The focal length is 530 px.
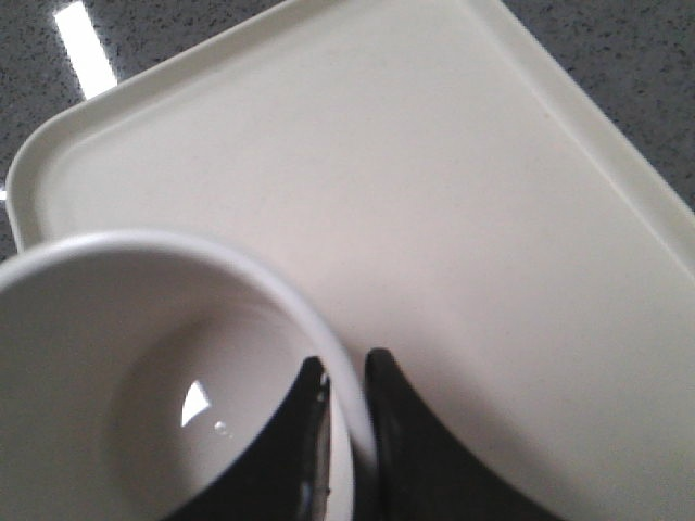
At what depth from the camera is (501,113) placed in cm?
21.8

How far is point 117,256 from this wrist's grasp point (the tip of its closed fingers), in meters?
0.06

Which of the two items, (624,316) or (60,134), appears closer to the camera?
(624,316)

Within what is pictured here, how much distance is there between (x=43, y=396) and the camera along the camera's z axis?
13.9 centimetres

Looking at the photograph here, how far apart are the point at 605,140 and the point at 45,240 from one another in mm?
227

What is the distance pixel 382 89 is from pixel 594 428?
0.502ft

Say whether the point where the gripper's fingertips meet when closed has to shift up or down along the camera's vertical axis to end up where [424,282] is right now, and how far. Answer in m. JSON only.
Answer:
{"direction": "up", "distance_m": 0.019}

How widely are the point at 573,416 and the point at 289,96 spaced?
169mm

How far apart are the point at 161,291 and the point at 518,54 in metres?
0.17

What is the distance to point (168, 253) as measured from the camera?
0.13 m

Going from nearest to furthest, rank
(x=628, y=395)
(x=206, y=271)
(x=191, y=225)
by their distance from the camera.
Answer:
(x=206, y=271) < (x=628, y=395) < (x=191, y=225)

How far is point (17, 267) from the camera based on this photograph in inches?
4.69

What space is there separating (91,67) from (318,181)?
0.14m

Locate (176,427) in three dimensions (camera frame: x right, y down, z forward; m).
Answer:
(-0.054, 0.057, 0.172)

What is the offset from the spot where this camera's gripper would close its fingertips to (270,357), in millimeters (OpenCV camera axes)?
(-27, 4, 60)

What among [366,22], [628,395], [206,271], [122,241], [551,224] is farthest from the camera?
[366,22]

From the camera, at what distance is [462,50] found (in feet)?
0.76

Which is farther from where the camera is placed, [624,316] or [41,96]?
[41,96]

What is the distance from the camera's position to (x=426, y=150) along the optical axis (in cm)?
21.8

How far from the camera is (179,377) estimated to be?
6.82 inches

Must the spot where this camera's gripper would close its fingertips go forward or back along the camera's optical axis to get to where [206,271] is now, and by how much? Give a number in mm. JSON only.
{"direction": "forward", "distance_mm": 25}

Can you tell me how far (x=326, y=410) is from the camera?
10.5 cm

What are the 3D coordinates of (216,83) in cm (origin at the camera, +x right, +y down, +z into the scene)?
(-5.8, -7.6, 24.6)

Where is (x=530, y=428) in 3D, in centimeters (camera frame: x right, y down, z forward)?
(6.0, 5.8, 17.5)

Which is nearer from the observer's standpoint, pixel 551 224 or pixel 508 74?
pixel 551 224

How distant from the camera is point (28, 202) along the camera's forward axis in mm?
231

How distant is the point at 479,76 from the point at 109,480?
0.20 m
